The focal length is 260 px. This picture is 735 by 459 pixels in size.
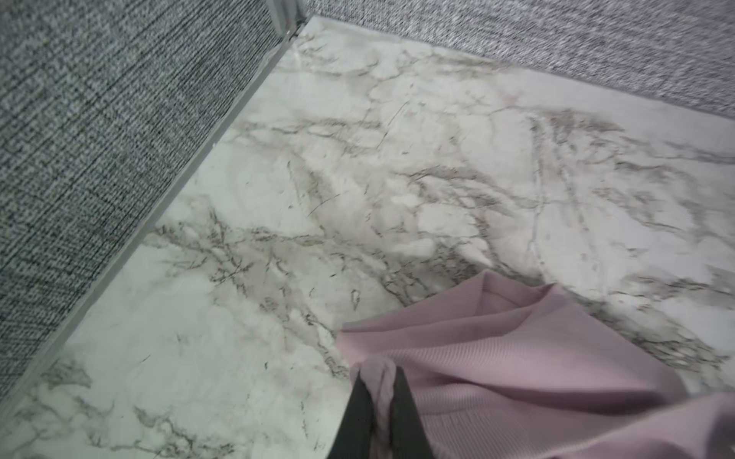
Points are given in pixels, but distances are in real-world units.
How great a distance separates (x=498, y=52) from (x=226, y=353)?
462 mm

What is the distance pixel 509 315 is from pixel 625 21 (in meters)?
0.366

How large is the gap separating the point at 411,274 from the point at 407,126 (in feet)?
0.545

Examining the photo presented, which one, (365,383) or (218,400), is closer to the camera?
(365,383)

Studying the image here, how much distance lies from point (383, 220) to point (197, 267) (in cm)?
17.5

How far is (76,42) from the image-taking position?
8.57 inches

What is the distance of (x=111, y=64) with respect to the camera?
0.241 m

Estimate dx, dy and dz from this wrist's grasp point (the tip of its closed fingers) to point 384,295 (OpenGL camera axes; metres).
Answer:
(0.008, 0.001, -0.129)

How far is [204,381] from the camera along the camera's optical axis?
0.645 ft

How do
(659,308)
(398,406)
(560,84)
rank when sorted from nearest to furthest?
(398,406)
(659,308)
(560,84)

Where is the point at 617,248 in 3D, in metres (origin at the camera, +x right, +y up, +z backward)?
(0.227, -0.012, -0.242)

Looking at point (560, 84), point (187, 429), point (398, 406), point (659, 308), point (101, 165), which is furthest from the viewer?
point (560, 84)

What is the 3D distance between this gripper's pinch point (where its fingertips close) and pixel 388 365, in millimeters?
15

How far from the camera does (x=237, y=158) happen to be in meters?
0.278

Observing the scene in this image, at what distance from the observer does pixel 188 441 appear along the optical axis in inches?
7.16

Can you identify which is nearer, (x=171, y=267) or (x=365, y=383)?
(x=365, y=383)

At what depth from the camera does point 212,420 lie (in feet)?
0.614

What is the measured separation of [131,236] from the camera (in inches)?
11.74

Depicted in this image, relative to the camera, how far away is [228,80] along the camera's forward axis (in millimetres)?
361

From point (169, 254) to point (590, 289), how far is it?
0.382 meters

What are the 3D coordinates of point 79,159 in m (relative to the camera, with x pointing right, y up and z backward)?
(-0.278, 0.066, -0.239)

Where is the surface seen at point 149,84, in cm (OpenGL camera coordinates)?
(-24.3, 15.1, -27.3)

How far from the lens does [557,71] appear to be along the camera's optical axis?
0.339 metres

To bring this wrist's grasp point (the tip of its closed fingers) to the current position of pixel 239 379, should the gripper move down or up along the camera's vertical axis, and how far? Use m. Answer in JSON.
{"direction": "down", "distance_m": 0.053}

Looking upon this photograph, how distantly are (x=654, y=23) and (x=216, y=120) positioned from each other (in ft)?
1.832

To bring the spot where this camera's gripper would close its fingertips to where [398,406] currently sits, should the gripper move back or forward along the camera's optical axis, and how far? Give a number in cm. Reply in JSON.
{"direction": "back", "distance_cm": 2.1}
